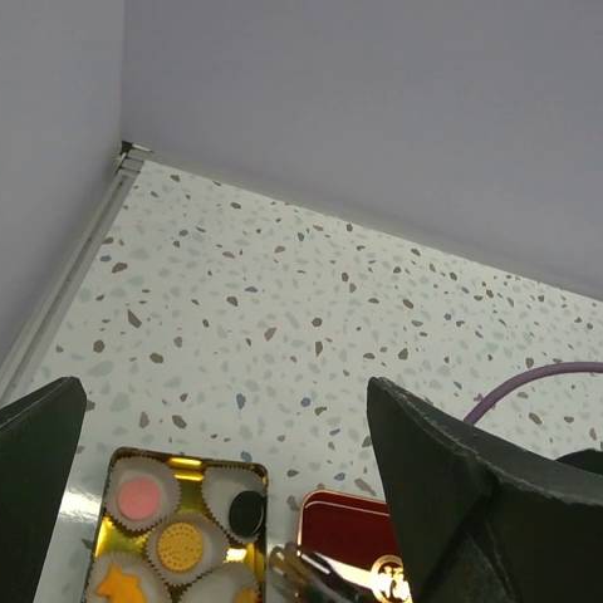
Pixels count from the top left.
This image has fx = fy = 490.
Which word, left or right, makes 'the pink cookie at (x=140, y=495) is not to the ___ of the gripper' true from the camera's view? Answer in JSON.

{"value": "right"}

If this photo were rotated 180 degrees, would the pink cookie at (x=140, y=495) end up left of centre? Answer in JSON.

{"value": "no"}

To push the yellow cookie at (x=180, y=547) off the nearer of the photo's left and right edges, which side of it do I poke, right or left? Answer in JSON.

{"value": "right"}

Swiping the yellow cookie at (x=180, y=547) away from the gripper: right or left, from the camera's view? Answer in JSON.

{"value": "left"}

